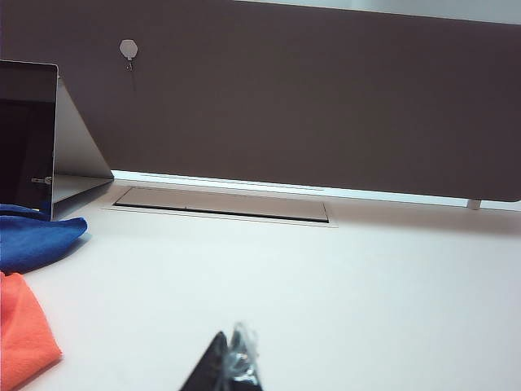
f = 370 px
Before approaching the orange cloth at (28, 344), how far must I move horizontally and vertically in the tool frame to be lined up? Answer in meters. Go 0.193m left and 0.187m down.
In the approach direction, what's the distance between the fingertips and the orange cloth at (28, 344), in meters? I'd say 0.133m.
